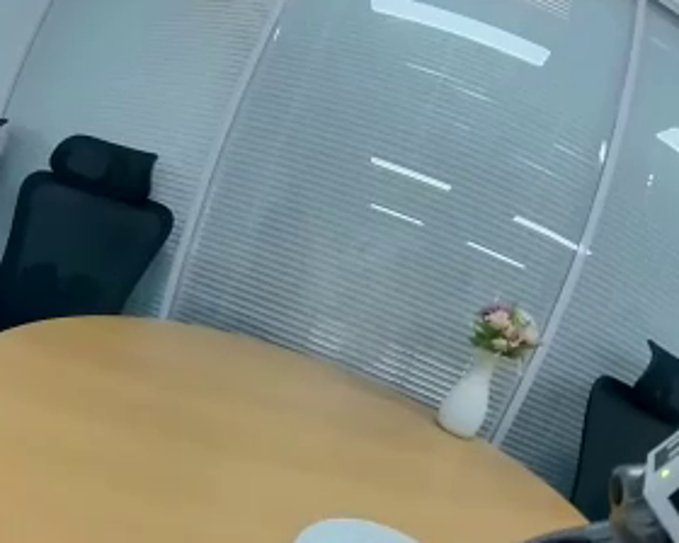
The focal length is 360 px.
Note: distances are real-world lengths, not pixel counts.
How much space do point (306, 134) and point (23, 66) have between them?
126.9cm

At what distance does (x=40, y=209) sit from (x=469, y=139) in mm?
1239

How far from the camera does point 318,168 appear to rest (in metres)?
1.03

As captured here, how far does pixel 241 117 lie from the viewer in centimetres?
106.0

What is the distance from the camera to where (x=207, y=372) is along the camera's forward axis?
0.53 metres

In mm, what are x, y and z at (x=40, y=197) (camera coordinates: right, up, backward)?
(-881, 271, -920)

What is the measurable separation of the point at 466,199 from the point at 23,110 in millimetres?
1623

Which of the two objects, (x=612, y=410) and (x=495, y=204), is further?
(x=495, y=204)

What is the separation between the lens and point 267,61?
1.06 m

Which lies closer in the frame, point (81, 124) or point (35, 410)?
point (35, 410)

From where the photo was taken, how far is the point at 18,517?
5.33 inches

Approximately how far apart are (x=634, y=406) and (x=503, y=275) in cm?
48.4

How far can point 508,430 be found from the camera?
936 mm

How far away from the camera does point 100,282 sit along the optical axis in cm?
90.3

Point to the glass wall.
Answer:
(493, 180)

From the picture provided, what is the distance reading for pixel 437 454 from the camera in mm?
549

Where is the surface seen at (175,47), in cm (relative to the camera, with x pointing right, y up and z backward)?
(-50.3, 75.5, -109.0)

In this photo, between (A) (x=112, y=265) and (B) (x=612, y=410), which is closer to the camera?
(B) (x=612, y=410)
